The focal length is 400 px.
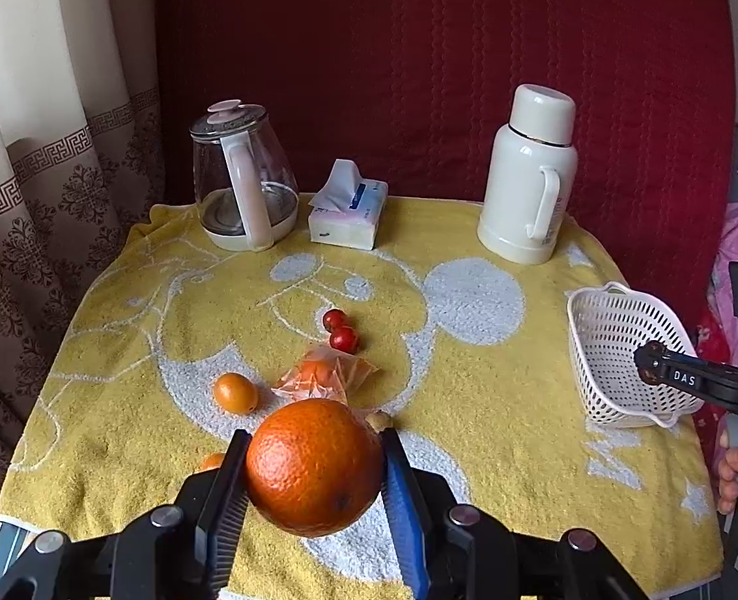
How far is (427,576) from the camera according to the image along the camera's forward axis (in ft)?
0.20

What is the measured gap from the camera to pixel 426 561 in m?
0.06

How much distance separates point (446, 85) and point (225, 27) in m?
0.60

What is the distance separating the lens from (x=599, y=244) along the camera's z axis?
630mm

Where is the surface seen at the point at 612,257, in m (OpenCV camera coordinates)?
(0.711, -0.138, 1.006)

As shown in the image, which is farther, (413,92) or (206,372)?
(413,92)

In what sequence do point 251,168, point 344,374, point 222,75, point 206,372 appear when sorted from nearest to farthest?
point 344,374 → point 206,372 → point 251,168 → point 222,75

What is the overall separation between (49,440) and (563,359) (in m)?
0.58

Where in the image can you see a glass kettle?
[241,188]

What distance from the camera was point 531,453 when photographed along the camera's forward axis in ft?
1.12

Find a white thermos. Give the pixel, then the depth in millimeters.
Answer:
(531,169), 469 millimeters

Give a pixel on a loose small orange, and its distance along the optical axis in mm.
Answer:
(236, 391), 347 mm

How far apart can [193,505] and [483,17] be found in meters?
1.11

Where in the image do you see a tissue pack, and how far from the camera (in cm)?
(348, 214), 53.9 cm

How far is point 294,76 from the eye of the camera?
0.92 metres

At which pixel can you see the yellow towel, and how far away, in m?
(482, 364), 0.419 m

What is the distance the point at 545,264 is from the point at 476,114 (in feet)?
1.80

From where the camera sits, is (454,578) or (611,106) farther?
(611,106)

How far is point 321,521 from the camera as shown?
90mm

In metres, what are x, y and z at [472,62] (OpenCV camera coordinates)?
(0.277, -0.597, 0.861)

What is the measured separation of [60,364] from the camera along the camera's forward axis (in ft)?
1.24

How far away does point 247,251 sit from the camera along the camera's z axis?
0.56m
